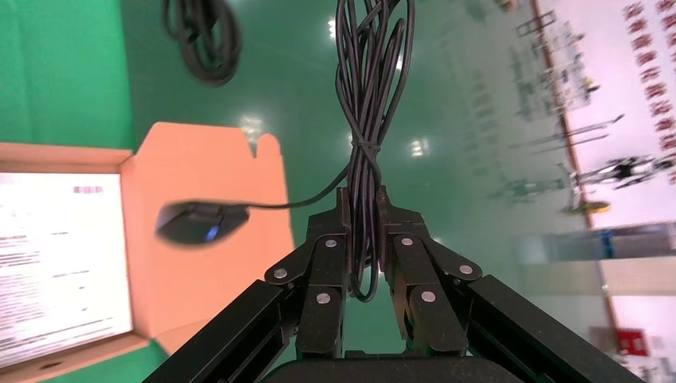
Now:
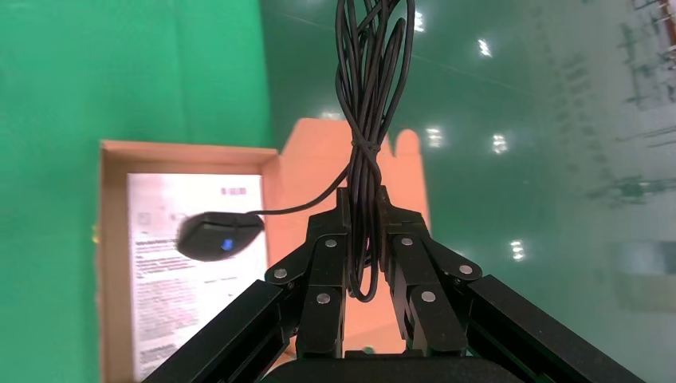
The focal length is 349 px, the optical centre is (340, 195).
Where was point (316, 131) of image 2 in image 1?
[174, 130]
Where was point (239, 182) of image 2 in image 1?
[95, 181]
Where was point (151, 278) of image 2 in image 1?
out of view
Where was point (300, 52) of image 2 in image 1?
[167, 57]
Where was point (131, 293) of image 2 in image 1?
out of view
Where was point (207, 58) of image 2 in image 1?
[61, 58]
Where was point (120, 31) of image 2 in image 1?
out of view
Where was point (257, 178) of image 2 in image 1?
[116, 177]
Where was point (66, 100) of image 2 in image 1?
out of view
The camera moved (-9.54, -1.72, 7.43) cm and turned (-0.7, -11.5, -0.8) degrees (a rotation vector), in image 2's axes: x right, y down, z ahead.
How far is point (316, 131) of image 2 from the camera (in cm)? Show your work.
Same point in image 1: (174, 130)
Lens distortion: small
Corrected for the turn = (174, 130) rotated by (0.7, 11.5, 0.8) degrees = (254, 129)
Disparity in x = 254 − 316 = -62 px
Pixels from centre = 254 − 340 = -86 px
Depth = (focal length × move right − pixels from centre × move ahead) / disparity = (349 × (-9.54) − (-86) × 7.43) / (-62) = (-3329.46 − (-638.98)) / (-62) = -2690.48 / (-62) = 43.4 cm
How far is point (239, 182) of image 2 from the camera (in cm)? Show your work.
Same point in image 1: (95, 181)
Lens distortion: small
Corrected for the turn = (95, 181) rotated by (0.7, 11.5, 0.8) degrees = (188, 176)
Disparity in x = 188 − 239 = -51 px
Pixels from centre = 188 − 340 = -152 px
Depth = (focal length × move right − pixels from centre × move ahead) / disparity = (349 × (-9.54) − (-152) × 7.43) / (-51) = (-3329.46 − (-1129.36)) / (-51) = -2200.1 / (-51) = 43.1 cm
